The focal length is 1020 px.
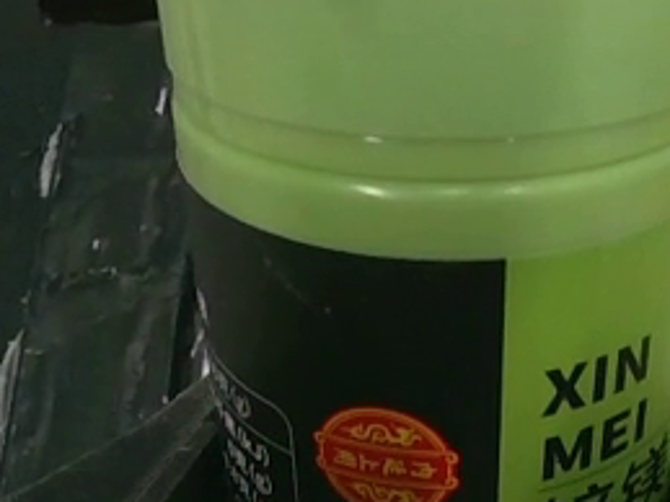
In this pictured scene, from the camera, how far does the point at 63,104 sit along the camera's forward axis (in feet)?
1.443

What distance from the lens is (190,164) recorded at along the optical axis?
8.5 cm

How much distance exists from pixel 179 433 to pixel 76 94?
0.352m

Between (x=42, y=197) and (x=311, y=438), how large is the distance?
36.2cm

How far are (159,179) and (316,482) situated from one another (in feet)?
1.110

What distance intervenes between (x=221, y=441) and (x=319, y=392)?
0.030 metres

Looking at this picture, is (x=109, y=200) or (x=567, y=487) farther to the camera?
(x=109, y=200)

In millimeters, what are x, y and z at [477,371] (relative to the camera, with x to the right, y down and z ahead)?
(11, 9, 78)

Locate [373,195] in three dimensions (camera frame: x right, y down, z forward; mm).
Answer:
(3, -4, 73)

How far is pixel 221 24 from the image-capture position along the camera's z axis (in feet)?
0.241

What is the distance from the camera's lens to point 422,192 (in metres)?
0.072

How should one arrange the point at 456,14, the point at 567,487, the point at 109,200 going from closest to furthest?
the point at 456,14
the point at 567,487
the point at 109,200

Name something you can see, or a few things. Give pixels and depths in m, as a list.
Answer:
- green bottle (451, 379): 0.079 m

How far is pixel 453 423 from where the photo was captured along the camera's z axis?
0.081 metres

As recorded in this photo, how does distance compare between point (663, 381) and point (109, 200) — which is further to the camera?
point (109, 200)

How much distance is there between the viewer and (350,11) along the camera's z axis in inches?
2.62

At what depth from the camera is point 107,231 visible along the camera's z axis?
1.365 ft

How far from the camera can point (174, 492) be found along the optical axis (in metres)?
0.097
